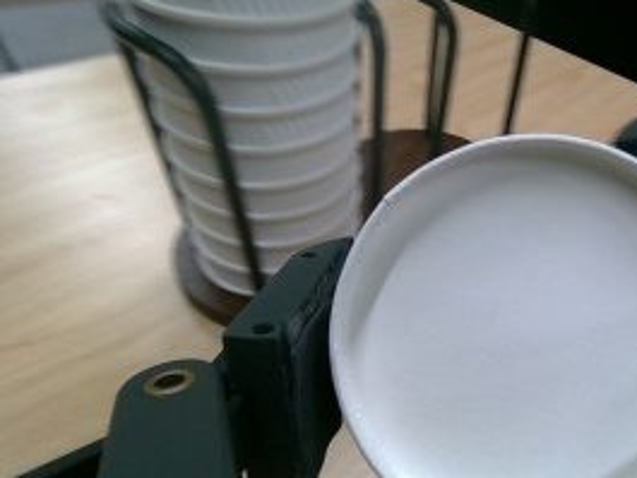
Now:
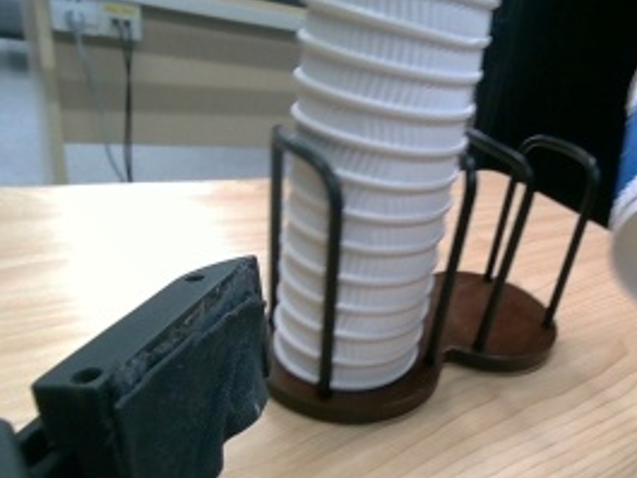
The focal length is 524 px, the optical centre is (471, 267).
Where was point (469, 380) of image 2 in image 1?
hidden
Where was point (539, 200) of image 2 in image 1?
[472, 23]
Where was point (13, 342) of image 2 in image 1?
out of view
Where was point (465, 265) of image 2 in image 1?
[397, 121]
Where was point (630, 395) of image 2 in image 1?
hidden
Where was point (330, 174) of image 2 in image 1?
[188, 68]
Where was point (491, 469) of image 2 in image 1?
hidden
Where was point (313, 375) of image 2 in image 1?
[250, 288]
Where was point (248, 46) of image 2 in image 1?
out of view
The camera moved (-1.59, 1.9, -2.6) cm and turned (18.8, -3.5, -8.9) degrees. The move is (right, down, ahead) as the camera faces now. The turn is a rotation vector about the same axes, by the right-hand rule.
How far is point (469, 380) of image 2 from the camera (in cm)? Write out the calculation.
Match in image 1: hidden, so can't triangulate
Depth ≈ 31.0 cm
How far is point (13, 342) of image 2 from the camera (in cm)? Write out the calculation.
Match in image 1: out of view, so can't triangulate
Depth ≈ 25.4 cm
